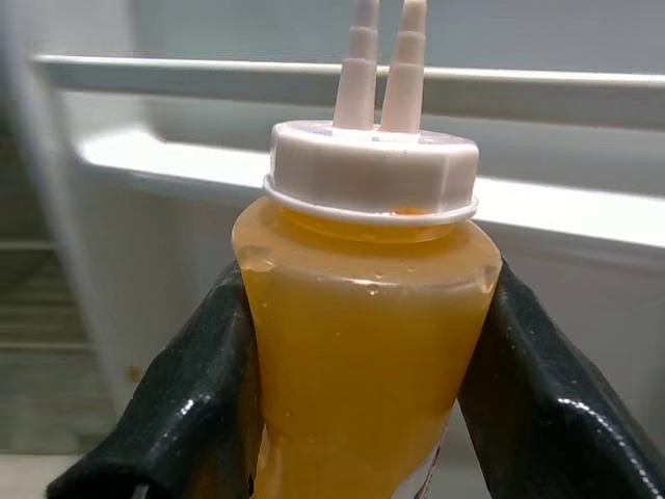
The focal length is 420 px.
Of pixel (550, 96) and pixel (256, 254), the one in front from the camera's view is pixel (256, 254).
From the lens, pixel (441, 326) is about 6.3cm away.
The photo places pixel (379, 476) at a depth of 7.8cm.
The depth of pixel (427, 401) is 7.0cm.
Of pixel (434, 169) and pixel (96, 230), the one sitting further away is pixel (96, 230).
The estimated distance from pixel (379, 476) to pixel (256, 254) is 4.8cm.
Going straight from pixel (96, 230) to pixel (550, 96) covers 22.9cm.
